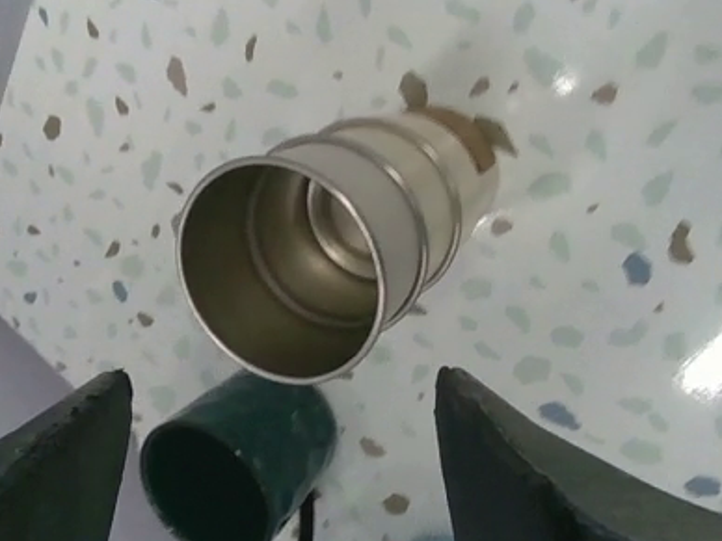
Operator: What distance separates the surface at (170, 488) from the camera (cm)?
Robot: 41.7 cm
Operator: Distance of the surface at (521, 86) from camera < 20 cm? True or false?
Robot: false
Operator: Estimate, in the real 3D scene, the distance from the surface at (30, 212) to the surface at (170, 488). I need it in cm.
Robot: 22.5 cm
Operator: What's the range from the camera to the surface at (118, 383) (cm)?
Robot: 13.3 cm
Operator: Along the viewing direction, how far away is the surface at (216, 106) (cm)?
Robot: 40.9 cm
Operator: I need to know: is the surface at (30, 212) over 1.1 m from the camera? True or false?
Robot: false
